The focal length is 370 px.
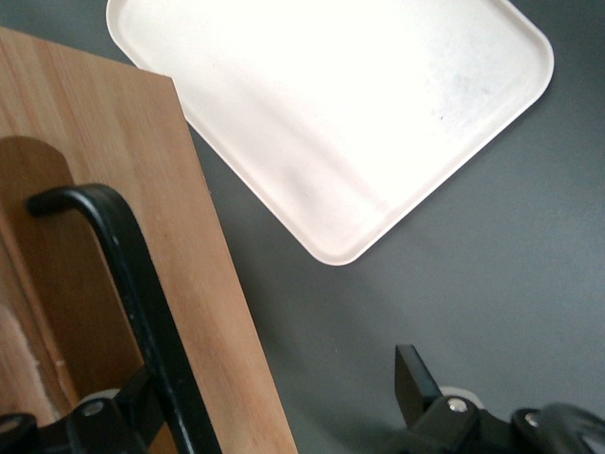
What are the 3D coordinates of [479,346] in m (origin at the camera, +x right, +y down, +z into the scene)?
(0.170, 0.118, 0.356)

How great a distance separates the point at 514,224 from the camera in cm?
32.1

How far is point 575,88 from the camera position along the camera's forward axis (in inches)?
11.21

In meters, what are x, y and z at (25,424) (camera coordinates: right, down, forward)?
(-0.074, 0.051, 0.095)

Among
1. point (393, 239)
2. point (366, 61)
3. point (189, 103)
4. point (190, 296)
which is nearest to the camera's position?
point (190, 296)

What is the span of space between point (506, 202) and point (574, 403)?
20.3 centimetres

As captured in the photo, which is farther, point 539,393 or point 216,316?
point 539,393

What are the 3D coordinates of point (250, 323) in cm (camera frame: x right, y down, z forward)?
(-3.4, 5.9, 22.3)

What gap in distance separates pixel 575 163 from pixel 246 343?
29.5 centimetres

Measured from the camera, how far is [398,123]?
331mm

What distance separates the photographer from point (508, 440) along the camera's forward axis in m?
0.089

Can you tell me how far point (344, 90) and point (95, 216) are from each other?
0.922 ft

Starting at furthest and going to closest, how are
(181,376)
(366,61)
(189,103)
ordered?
(189,103), (366,61), (181,376)

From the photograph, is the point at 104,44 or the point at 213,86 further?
the point at 104,44

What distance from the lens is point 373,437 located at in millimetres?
420

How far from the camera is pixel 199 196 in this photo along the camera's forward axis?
209mm

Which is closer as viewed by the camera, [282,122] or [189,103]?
[282,122]

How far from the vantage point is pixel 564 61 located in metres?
0.283

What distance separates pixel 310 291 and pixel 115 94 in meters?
0.285

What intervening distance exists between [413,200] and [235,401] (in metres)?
0.234

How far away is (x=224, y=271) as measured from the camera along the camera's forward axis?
0.212 meters

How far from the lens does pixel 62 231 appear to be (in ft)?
0.441

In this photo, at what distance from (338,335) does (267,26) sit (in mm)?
328
